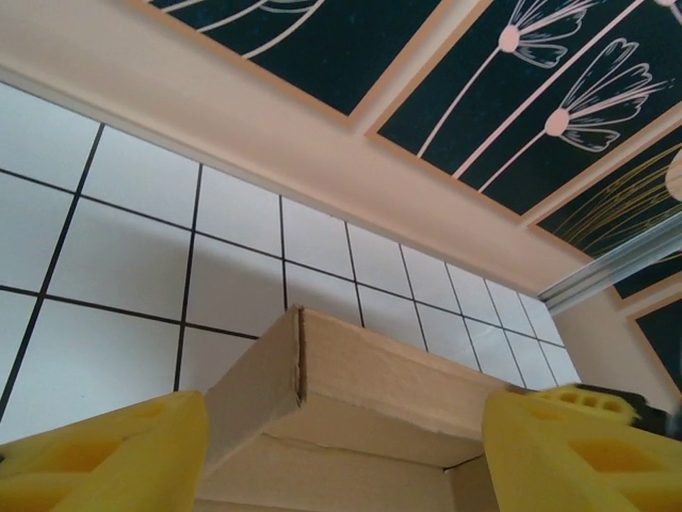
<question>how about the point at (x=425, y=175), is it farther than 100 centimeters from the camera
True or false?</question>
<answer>false</answer>
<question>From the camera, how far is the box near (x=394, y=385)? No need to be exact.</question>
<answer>22 centimeters</answer>
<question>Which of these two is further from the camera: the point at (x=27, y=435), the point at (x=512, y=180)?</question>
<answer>the point at (x=512, y=180)</answer>
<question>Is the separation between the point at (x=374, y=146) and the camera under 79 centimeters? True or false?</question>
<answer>true</answer>
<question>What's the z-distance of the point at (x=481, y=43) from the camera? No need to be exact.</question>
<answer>44 centimeters</answer>
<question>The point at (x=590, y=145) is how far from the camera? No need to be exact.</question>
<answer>57 centimeters</answer>
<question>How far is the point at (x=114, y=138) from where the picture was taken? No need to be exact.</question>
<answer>41 centimeters</answer>
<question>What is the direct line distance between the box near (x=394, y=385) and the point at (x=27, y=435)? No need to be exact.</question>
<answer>22 centimeters</answer>
